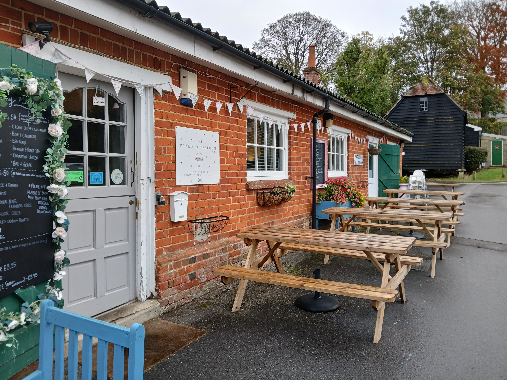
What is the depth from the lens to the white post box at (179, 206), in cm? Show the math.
Opposite edges: (178, 190), (180, 221)
True size parallel to the image plane ≈ 32.8 cm
Size in the image = √((180 − 178)² + (221 − 190)²) = 31 px
Focal length ≈ 360 px
Depth = focal length × true size / size in the image = 360 × 32.8 / 31 = 380.9 cm
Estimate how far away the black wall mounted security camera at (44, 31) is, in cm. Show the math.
Opposite edges: (40, 21), (40, 49)
True size parallel to the image plane ≈ 20.1 cm
Size in the image = 49 − 21 = 28 px
Depth = focal length × true size / size in the image = 360 × 20.1 / 28 = 258.4 cm
